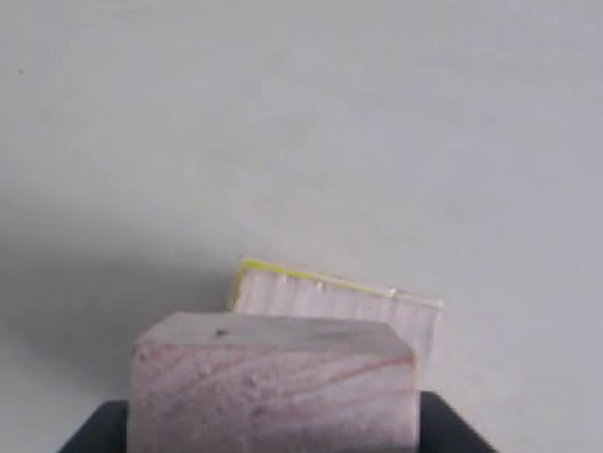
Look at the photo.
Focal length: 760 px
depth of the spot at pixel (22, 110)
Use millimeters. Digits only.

395

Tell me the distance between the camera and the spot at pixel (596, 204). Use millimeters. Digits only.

383

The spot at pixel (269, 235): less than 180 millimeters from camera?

Nope

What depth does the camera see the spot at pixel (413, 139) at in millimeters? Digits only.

393

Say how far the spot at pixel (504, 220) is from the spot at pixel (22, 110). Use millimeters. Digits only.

253

